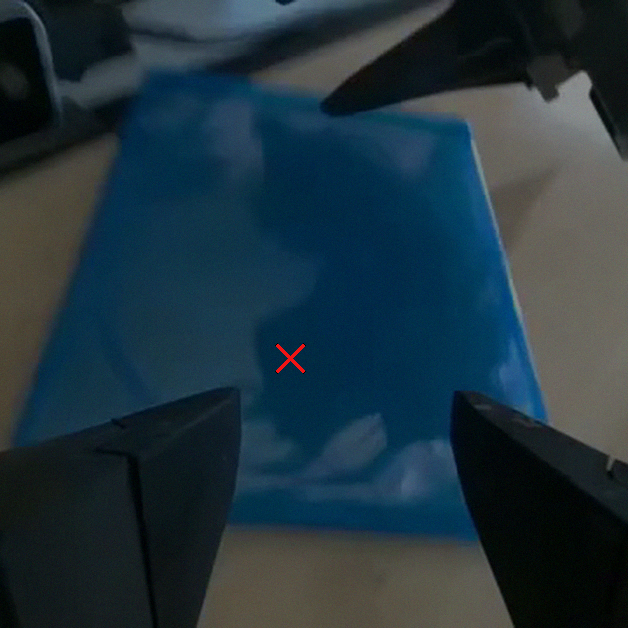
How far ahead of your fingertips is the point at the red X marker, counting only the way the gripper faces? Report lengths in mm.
52 millimetres

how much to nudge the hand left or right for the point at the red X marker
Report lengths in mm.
Left 13 millimetres

